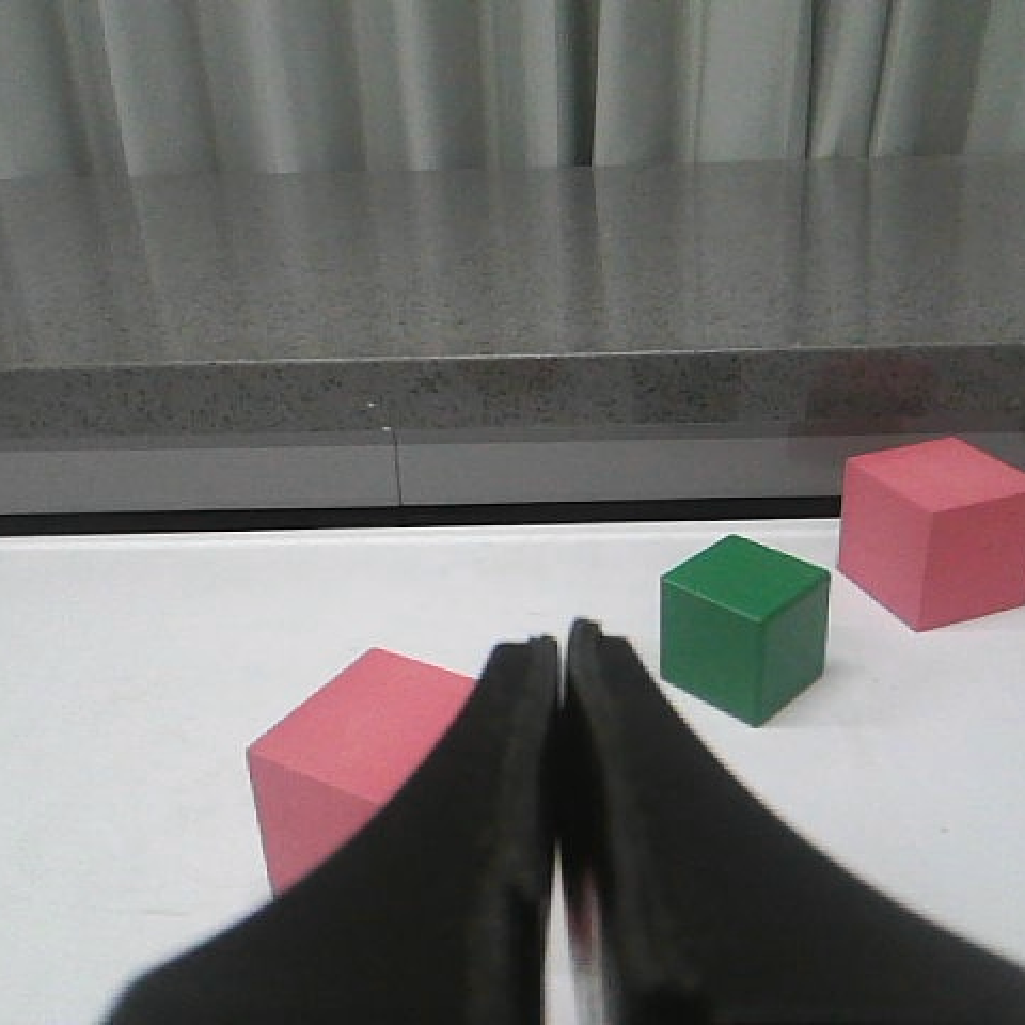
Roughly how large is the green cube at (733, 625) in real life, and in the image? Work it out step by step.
Real span ≈ 7.2 cm
Edge pixels: (660, 598), (824, 660)
Span in pixels = sqrt((824 - 660)^2 + (660 - 598)^2) = 175 px
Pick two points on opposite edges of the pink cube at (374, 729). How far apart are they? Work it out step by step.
Real span ≈ 7.3 cm
Edge pixels: (258, 826), (447, 669)
Span in pixels = sqrt((447 - 258)^2 + (826 - 669)^2) = 246 px
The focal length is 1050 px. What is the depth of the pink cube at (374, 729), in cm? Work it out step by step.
Distance from the camera = focal length * real span / span in pixels = 1050 * 7.3 / 246 = 31.2 cm
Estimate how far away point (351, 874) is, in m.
0.069
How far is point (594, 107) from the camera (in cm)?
112.1
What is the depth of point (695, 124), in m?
1.111
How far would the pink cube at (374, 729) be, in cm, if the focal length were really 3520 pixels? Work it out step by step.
Distance from the camera = focal length * real span / span in pixels = 3520 * 7.3 / 246 = 104.5 cm
